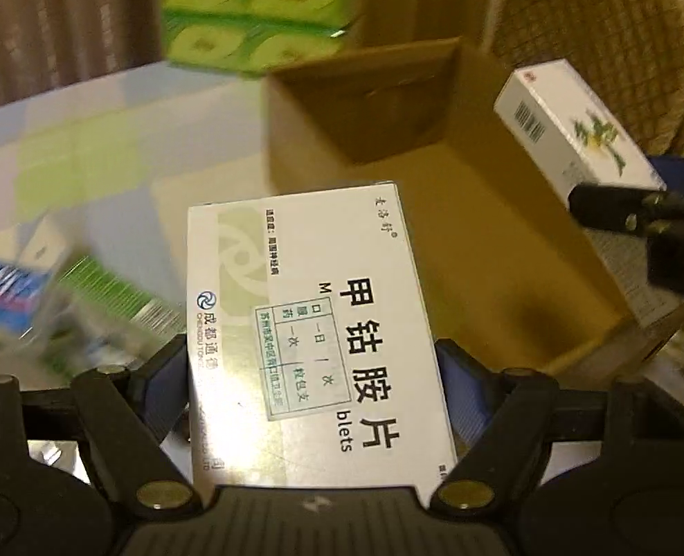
Say which is nearer to the lens: the surface at (115, 530) or the tablet box at (320, 335).
surface at (115, 530)
If you measured from the camera, how much farther would the surface at (478, 297) be than the surface at (563, 405) in cm? Leave out the unit.
32.8
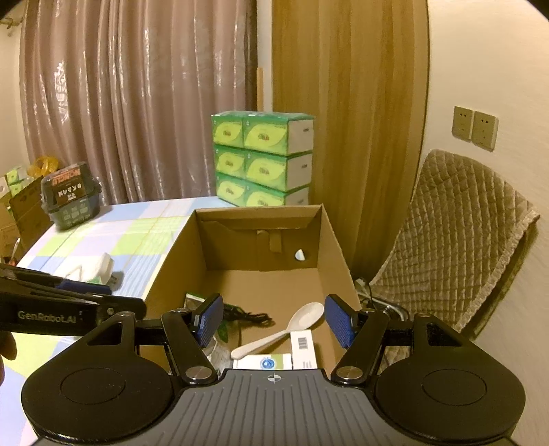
Say which is nearer to the lens: the white plastic spoon at (280, 335) or the dark basket at (70, 199).
white plastic spoon
If you measured from the camera, how much farther would the surface at (316, 25) be than the surface at (206, 363) in cm? Leave out the unit.
45.2
